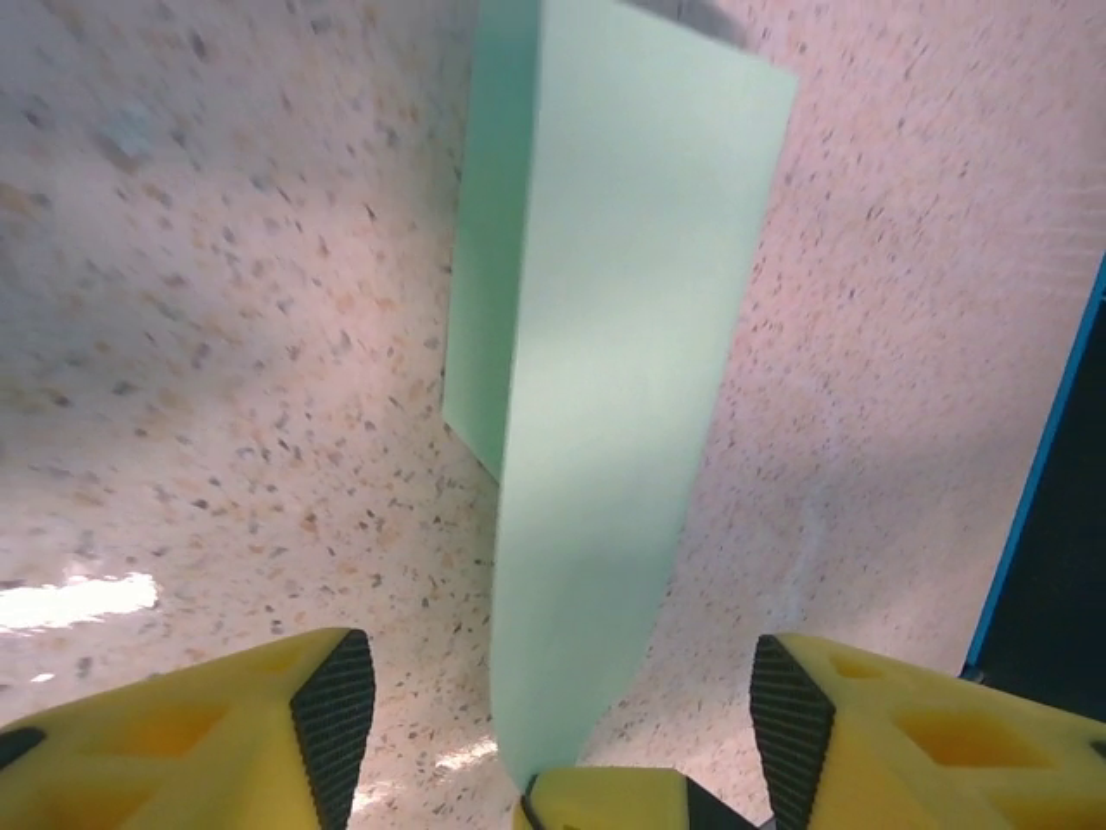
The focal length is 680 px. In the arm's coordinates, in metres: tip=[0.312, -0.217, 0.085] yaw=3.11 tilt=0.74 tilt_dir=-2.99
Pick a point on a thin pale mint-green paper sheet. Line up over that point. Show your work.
Thin pale mint-green paper sheet: pixel (628, 134)
Going straight down, the gripper lands at: (330, 482)
Offset right in the image ≈ 0.062 m
Offset up in the image ≈ 0.071 m
Image right, in the arm's axes = (cos(yaw), sin(yaw)) = (cos(3.11), sin(3.11)) = (-1.000, 0.032)
Image up, in the arm's axes = (-sin(yaw), cos(yaw)) = (-0.032, -1.000)
Move = offset right · image right + offset up · image up = 0.062 · (-1.000, 0.032) + 0.071 · (-0.032, -1.000) = (-0.064, -0.069) m
Goal = tip + move = (0.312, -0.217) + (-0.064, -0.069) = (0.248, -0.286) m
Length of the move = √((-0.064)² + (-0.069)²) = 0.094 m
Already lined up (within 0.02 m)? 0.094 ≥ 0.02, so no
